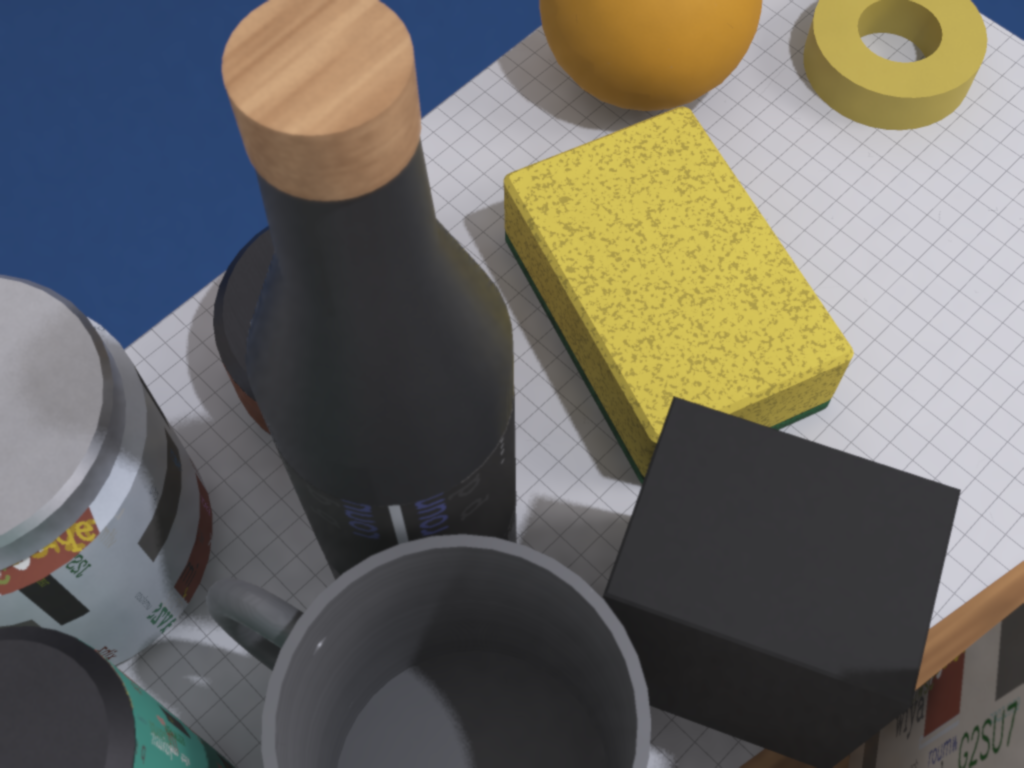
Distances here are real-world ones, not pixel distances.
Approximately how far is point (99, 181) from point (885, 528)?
3.993ft

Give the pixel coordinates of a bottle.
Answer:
(367, 292)

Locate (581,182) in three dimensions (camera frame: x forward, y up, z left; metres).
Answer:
(0.418, 0.068, -0.023)

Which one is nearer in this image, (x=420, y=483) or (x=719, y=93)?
(x=420, y=483)

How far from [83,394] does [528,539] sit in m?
0.153

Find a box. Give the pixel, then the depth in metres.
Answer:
[779,583], 0.299 metres

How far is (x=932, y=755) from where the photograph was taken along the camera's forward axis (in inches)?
11.10

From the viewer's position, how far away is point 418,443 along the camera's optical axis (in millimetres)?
261

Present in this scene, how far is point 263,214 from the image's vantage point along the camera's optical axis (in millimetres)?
1340

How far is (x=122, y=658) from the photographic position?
37.6cm

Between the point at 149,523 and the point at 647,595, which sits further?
the point at 149,523

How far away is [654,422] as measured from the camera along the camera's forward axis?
0.377m

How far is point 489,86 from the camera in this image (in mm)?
486

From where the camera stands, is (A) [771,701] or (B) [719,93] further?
(B) [719,93]

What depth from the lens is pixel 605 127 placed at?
47.6 centimetres

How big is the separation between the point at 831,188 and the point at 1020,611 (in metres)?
0.249

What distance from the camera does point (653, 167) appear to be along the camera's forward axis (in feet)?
1.379

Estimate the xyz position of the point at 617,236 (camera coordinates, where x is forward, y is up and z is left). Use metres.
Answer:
(0.408, 0.049, -0.035)

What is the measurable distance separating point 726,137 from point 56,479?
0.285 m
